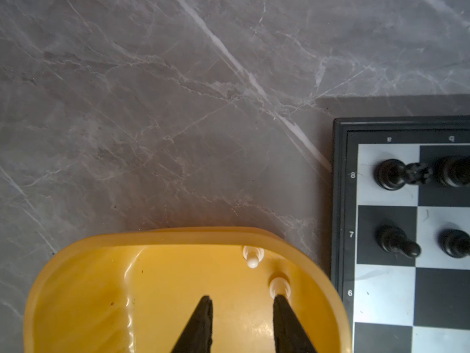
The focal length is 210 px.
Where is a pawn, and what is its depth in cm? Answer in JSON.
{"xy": [392, 239], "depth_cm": 12.5}
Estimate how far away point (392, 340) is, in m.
0.135
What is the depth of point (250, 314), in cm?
16.1
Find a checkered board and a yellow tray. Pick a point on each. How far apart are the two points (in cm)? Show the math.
Checkered board: at (451, 318), depth ~ 13.1 cm
Yellow tray: at (116, 293), depth ~ 16.3 cm
Offset in the image plane ~ 22.6 cm
Depth offset = 16.3 - 13.1 = 3.2 cm
Distance = sqrt(offset in the image plane**2 + depth offset**2) = sqrt(22.6**2 + 3.2**2) = 22.8 cm
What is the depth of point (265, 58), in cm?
15.7
